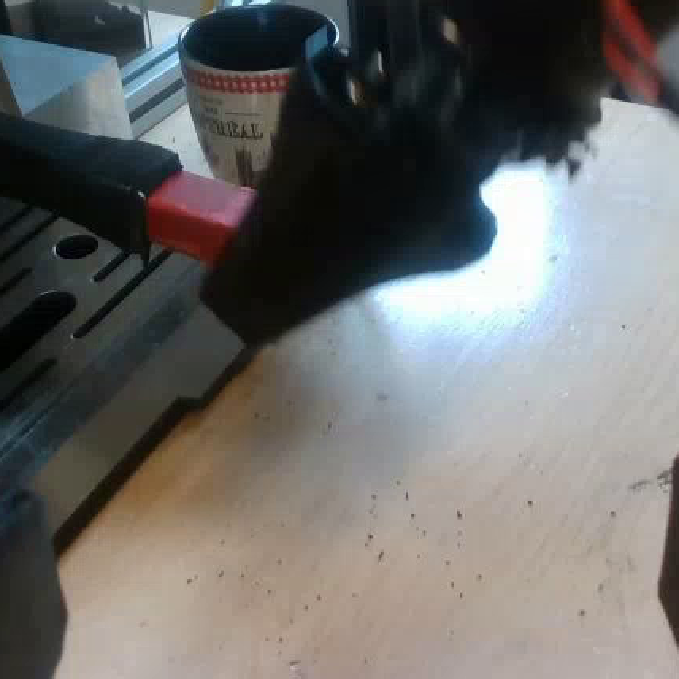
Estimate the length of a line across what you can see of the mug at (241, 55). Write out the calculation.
Real size: about 8.7 cm
Edges: (201, 149), (264, 5)
Size in pixels = sqrt((264 - 201)^2 + (149 - 5)^2) = 157 px
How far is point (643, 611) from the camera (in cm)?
33.3
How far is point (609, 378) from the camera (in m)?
0.425
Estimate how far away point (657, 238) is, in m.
0.507
